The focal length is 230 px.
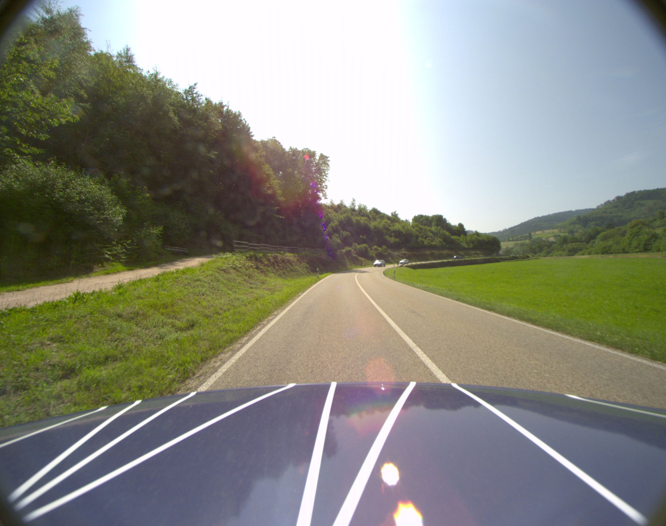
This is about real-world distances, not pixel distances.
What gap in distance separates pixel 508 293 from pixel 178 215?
23946mm

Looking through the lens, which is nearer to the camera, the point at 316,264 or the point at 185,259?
the point at 185,259

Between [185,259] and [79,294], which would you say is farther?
[185,259]

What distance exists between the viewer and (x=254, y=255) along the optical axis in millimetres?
19517

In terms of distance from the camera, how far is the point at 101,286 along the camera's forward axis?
7.34m

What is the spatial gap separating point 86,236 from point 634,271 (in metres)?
44.2

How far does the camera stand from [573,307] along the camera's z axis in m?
10.4

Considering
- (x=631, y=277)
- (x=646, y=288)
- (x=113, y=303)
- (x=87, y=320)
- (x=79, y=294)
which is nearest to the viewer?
(x=87, y=320)

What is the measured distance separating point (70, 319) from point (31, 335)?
69 centimetres

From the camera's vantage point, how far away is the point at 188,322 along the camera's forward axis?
5256 mm

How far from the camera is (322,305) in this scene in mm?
9324

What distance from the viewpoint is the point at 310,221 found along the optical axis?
5796 centimetres

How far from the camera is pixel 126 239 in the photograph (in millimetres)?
12500

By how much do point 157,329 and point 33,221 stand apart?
24.4ft

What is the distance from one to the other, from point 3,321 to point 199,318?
9.79ft

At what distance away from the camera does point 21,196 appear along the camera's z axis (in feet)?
24.9

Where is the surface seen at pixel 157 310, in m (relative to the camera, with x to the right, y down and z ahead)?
(-4.21, 1.07, 5.55)

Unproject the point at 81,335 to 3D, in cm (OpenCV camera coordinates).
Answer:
(-423, 117, 392)

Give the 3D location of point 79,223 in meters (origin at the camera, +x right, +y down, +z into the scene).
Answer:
(-9.28, -1.53, 8.50)

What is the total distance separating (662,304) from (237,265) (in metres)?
20.6

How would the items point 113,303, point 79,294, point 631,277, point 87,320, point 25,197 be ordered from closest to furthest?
1. point 87,320
2. point 113,303
3. point 79,294
4. point 25,197
5. point 631,277

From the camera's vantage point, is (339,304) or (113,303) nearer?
(113,303)

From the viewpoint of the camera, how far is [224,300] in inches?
317
